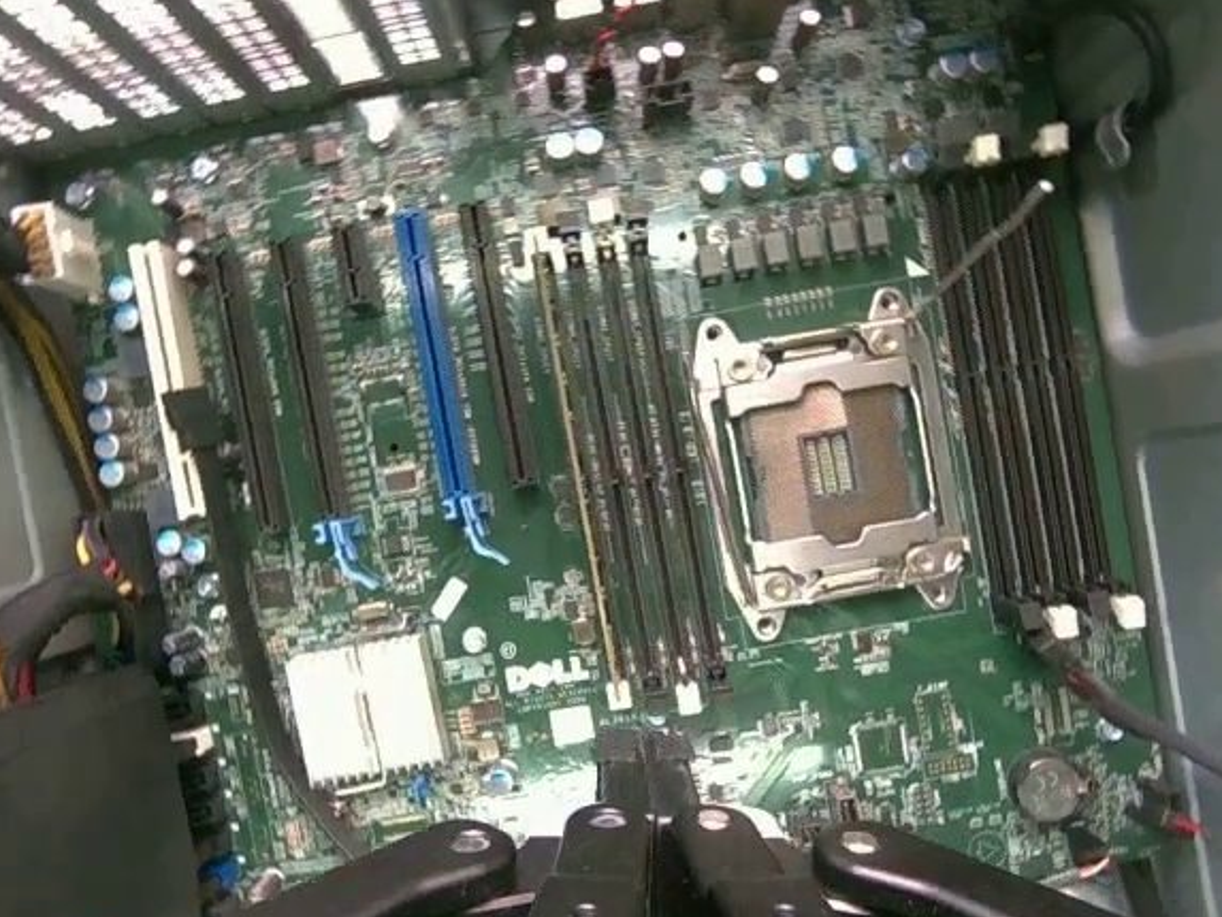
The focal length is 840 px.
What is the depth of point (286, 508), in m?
0.27
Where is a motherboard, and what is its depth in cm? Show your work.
Pixel: (651, 361)
Opposite edges: (147, 511), (1106, 398)
Apparent size = √((1106 − 147)² + (511 − 398)²) = 966 px
True size ≈ 31.2 cm
Distance from the camera = focal length × true size / apparent size = 840 × 31.2 / 966 = 27.1 cm
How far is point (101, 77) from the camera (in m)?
0.23
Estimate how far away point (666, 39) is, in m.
0.27
